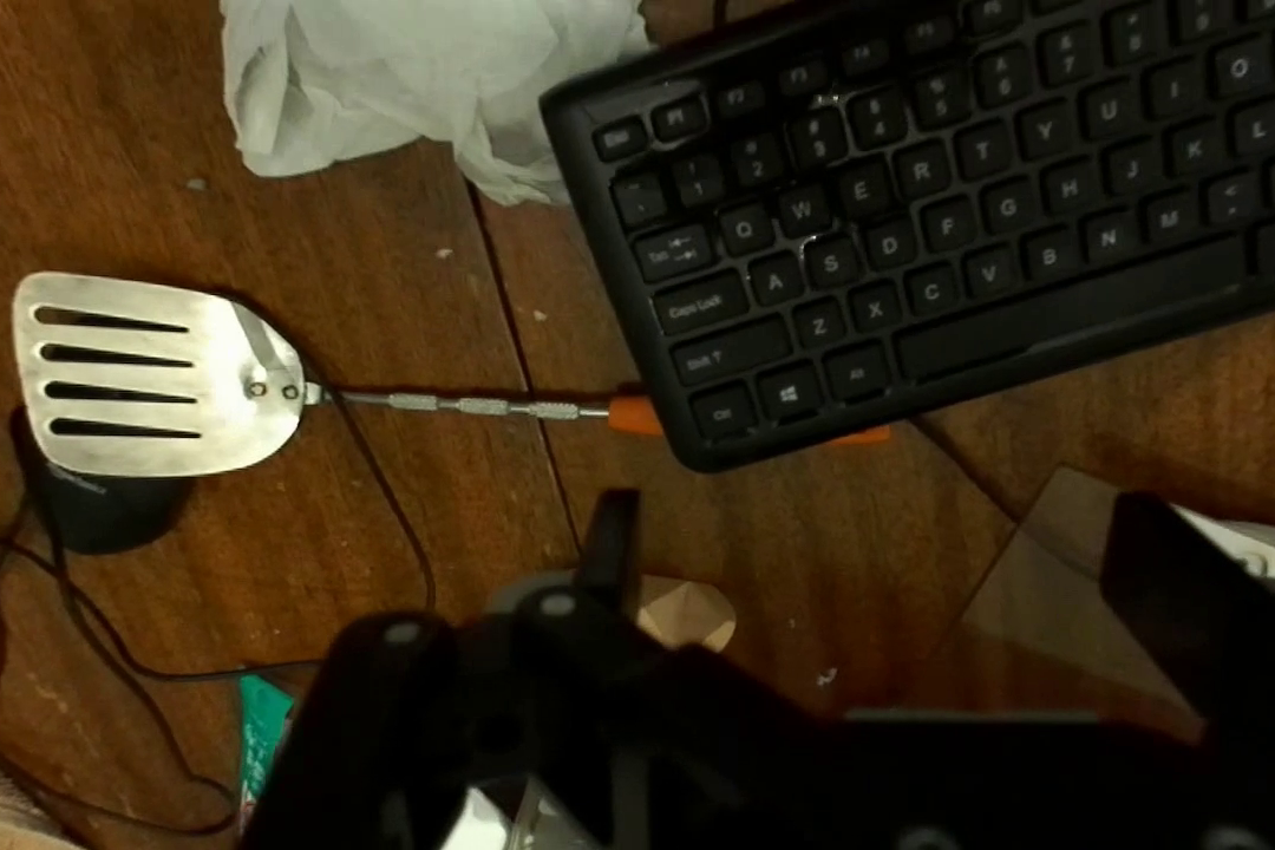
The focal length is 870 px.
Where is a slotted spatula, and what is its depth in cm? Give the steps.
Position in the image: (162, 376)
Edge pixels: (149, 475), (166, 287)
Size in pixels = sqrt((166 - 149)^2 + (475 - 287)^2) = 189 px
Actual size: about 6.9 cm
Depth = focal length * actual size / size in pixels = 870 * 6.9 / 189 = 31.8 cm
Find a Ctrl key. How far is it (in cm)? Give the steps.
Position in the image: (724, 409)
Edge pixels: (696, 420), (751, 404)
Size in pixels = sqrt((751 - 696)^2 + (420 - 404)^2) = 57 px
Actual size: about 2.0 cm
Depth = focal length * actual size / size in pixels = 870 * 2.0 / 57 = 30.5 cm
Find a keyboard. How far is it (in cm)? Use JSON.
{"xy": [928, 198], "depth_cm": 27.2}
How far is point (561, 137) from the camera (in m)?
0.266
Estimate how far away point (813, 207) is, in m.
0.271
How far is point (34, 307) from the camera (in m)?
0.299
